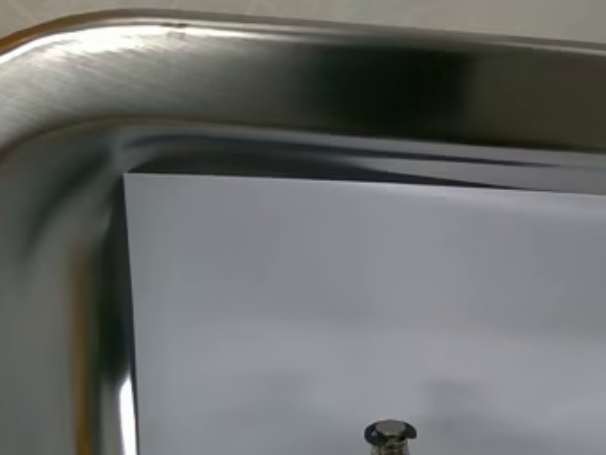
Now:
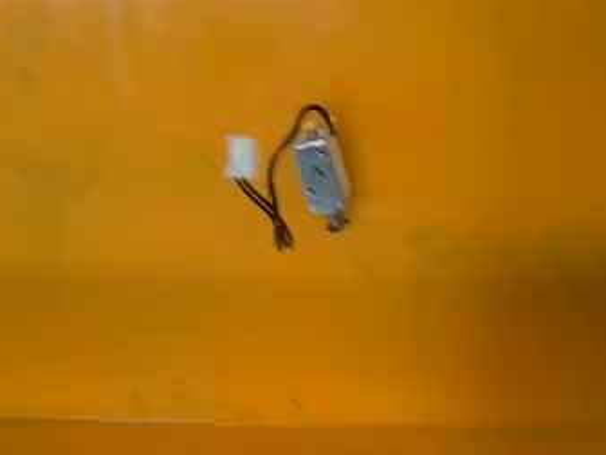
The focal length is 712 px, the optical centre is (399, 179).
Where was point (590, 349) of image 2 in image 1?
out of view
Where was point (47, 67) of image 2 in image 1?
out of view
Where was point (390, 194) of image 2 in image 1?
out of view
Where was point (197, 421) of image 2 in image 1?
out of view
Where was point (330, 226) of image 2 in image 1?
out of view
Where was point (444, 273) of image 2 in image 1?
out of view
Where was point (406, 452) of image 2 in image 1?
out of view
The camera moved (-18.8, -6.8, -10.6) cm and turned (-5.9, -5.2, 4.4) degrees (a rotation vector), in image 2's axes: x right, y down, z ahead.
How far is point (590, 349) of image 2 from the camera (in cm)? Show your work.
In image 1: out of view, so can't triangulate
Depth by eye ≈ 21.9 cm
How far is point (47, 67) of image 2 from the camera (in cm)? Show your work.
In image 1: out of view, so can't triangulate
Depth by eye ≈ 19.7 cm
